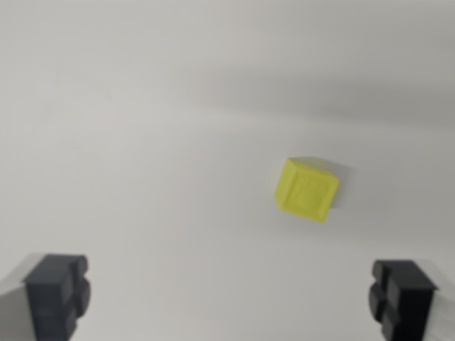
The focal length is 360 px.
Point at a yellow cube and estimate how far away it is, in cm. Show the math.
Position in the image: (306, 191)
Edge pixels: (278, 181), (332, 199)
Span in pixels = √((332 - 278)² + (199 - 181)²) = 57 px
True span ≈ 6.9 cm
Depth = focal length × true span / span in pixels = 360 × 6.9 / 57 = 43.6 cm
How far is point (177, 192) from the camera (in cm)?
46.5
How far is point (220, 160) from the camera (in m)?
0.456
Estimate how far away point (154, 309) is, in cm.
50.3
